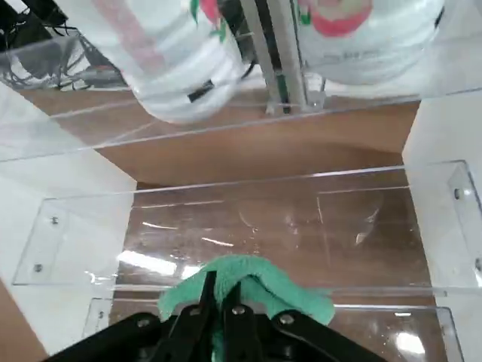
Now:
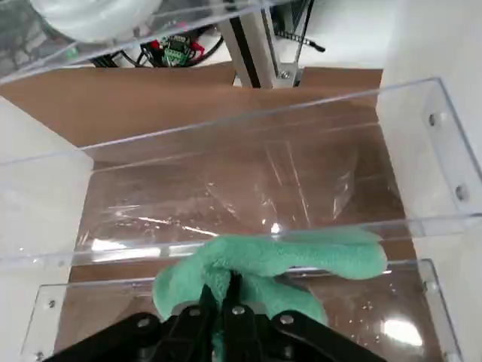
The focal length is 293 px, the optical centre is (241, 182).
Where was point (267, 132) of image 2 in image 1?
[299, 155]
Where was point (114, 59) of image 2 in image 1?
hidden
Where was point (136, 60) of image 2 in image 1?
hidden
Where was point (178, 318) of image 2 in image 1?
on the gripper
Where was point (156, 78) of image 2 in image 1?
hidden
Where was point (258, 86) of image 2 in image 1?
[288, 109]
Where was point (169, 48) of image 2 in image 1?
hidden
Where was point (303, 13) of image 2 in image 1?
hidden
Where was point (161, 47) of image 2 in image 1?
hidden
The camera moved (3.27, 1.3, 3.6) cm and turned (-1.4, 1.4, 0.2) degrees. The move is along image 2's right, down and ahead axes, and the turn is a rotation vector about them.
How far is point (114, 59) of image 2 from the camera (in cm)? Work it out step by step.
Match in image 1: hidden, so can't triangulate
Depth ~ 46.2 cm
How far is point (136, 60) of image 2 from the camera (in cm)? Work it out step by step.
Match in image 1: hidden, so can't triangulate
Depth ~ 44.5 cm
